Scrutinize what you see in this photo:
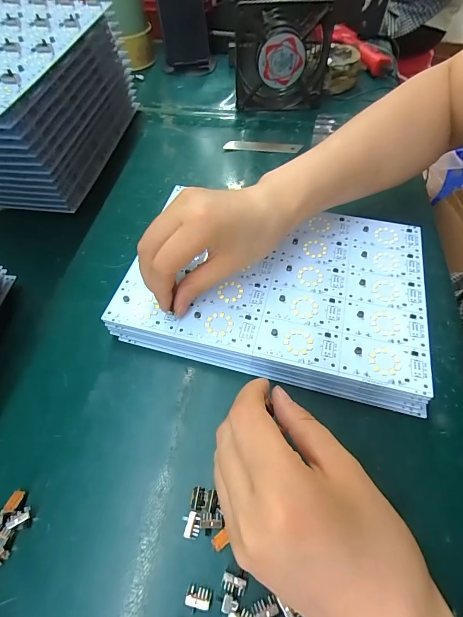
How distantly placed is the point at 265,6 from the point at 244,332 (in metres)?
0.40

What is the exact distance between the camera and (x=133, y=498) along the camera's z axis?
0.686 ft

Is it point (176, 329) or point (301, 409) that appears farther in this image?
point (176, 329)

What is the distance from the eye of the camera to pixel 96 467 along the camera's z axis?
21.7 cm

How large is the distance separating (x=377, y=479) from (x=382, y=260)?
171mm

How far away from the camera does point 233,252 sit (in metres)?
0.23

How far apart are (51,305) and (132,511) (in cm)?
18.5

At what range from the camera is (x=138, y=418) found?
23.5 centimetres

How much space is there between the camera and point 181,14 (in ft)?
1.71

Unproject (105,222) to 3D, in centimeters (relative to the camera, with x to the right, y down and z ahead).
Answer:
(-13.3, -9.1, 34.2)

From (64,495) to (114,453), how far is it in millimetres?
37

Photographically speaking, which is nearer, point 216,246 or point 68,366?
point 216,246

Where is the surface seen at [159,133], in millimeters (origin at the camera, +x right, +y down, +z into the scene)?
(-99, -242, 444)

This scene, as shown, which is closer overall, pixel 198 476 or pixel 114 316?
pixel 198 476

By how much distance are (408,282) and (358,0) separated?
1.944ft

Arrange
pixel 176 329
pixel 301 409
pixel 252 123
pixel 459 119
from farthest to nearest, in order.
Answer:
pixel 252 123 > pixel 459 119 > pixel 176 329 > pixel 301 409

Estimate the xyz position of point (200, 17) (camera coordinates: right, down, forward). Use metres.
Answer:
(-0.051, -0.479, 0.532)

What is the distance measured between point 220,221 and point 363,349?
13.5 cm

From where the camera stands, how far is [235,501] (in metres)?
0.14

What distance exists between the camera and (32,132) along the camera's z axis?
10.64 inches

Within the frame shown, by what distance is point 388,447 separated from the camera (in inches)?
8.75

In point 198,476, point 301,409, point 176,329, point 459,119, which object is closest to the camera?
point 301,409

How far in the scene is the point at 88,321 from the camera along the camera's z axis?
0.28 metres
